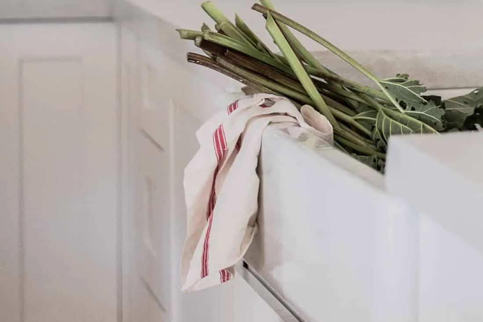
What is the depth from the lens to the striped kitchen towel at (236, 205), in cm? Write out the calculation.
Edges: (315, 111), (183, 290)
Actual size across the view ≈ 27.6 cm
Size in pixels = sqrt((315 - 183)^2 + (290 - 111)^2) = 222 px
Focal length ≈ 1410 px
Distance from the camera = focal length * actual size / size in pixels = 1410 * 27.6 / 222 = 175.3 cm
